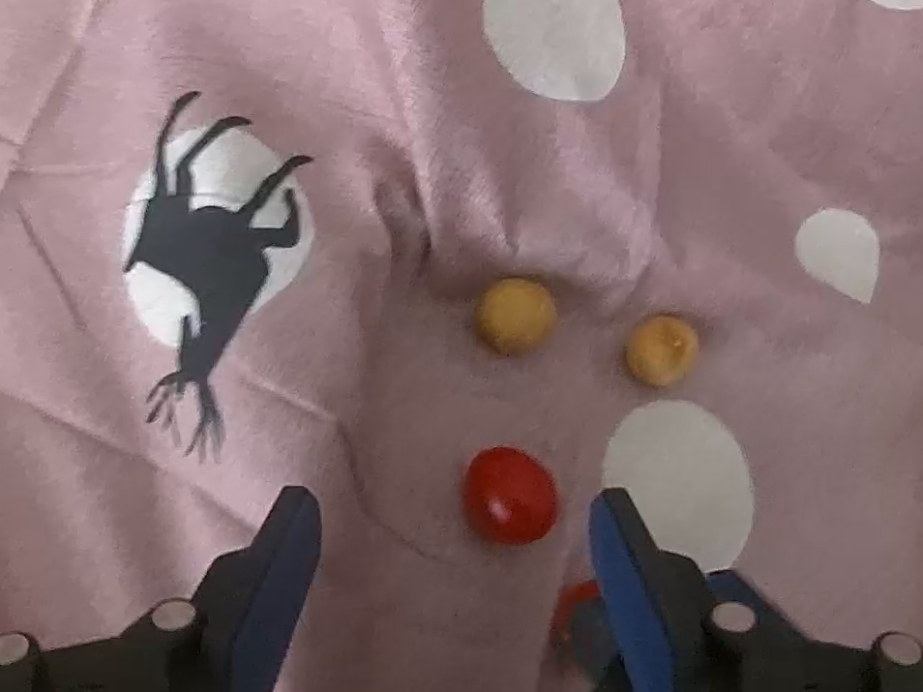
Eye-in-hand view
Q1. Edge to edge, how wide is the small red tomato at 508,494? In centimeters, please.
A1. 2.7 centimeters

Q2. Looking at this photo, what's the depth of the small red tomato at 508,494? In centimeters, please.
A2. 16.6 centimeters

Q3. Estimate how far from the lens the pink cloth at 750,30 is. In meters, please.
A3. 0.203 meters

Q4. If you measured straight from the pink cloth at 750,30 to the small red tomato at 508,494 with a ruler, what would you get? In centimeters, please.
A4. 21.0 centimeters

